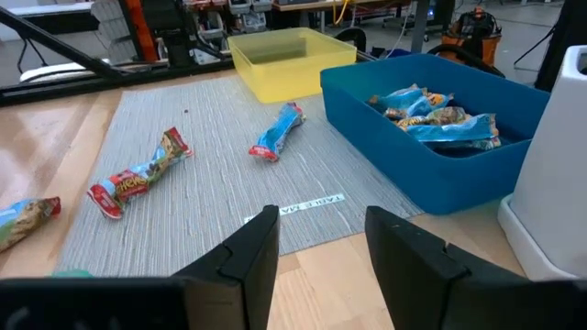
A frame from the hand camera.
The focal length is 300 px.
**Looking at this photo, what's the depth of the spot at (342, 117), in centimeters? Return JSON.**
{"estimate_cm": 38.1}

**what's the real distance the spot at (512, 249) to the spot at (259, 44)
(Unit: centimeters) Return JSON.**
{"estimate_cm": 60.7}

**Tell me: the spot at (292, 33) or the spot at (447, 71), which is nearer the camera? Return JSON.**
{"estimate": "spot at (447, 71)"}

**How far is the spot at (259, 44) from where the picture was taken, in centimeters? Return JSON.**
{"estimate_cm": 66.7}

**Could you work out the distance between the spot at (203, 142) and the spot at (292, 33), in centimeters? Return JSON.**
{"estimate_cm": 40.6}

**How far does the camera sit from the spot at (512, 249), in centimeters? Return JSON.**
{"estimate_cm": 23.1}

